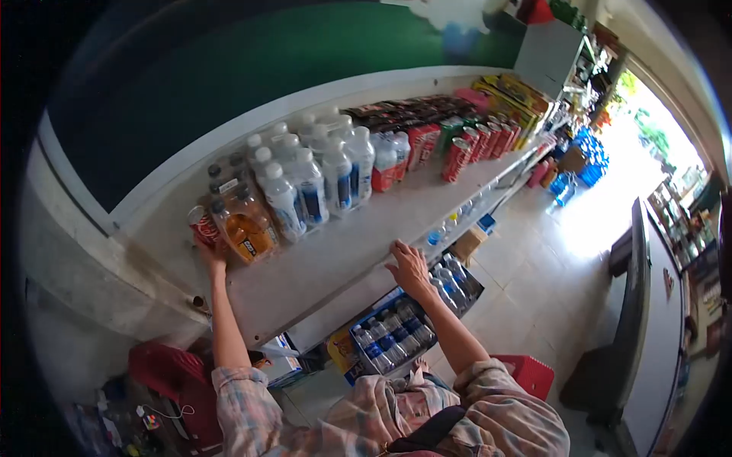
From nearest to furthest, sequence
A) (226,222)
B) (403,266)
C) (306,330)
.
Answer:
(226,222), (403,266), (306,330)

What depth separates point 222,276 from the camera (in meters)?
0.43

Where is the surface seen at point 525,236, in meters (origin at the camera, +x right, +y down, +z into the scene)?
(1.487, -0.080, 2.033)

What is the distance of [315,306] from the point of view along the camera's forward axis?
0.48m

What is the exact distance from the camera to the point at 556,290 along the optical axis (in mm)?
1579

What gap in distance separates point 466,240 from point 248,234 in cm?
118.2

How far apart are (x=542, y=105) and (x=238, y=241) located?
151.8 centimetres

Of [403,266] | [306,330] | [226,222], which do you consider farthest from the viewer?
[306,330]

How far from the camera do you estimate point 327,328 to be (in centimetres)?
85.9

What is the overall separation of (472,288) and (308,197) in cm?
78.6

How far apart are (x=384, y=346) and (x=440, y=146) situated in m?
0.73

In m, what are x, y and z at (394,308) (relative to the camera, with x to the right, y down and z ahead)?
(0.063, 0.250, 0.888)

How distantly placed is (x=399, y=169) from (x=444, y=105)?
309 millimetres

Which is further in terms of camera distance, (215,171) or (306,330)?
(306,330)

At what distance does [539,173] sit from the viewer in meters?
2.14

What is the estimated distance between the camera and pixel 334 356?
1.16 m

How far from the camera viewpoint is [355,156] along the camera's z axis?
474mm

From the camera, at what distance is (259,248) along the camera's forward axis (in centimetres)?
48.0

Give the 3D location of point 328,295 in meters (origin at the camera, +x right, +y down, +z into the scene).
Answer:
(-0.106, 0.111, 0.495)

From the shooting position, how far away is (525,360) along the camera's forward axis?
883 millimetres

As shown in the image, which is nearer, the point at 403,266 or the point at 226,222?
the point at 226,222

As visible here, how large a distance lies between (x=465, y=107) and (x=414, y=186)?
1.216 ft
